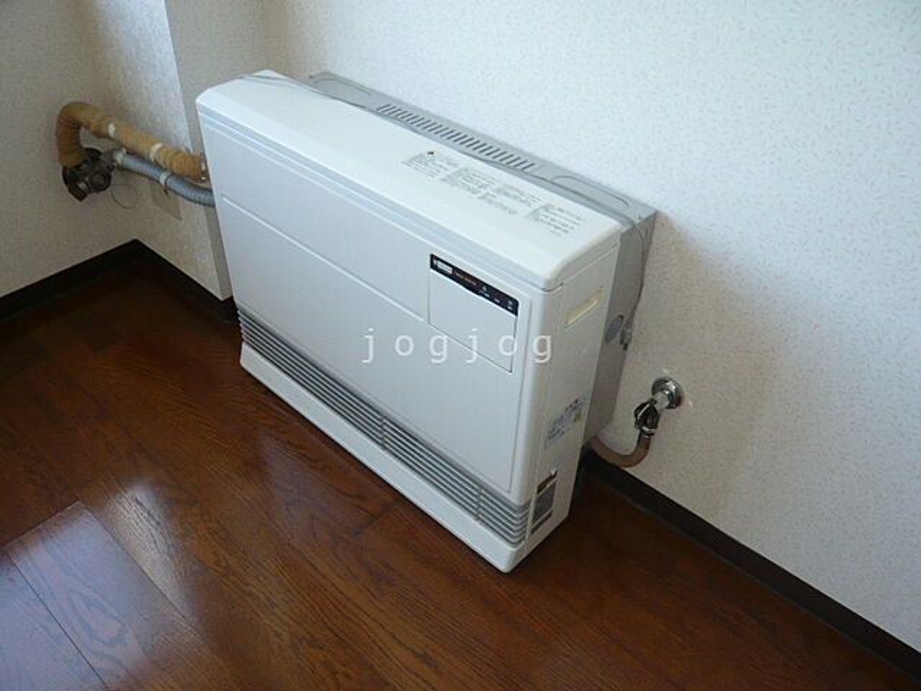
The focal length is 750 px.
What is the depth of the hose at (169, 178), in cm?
163.2
